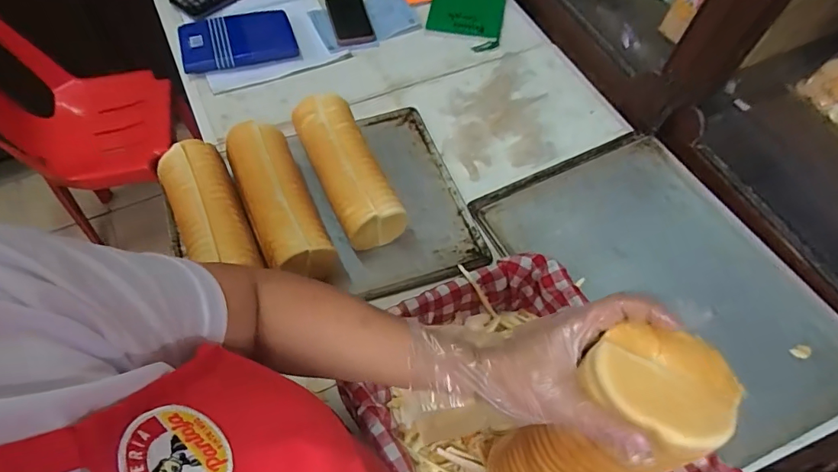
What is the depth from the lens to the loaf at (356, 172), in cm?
69.1
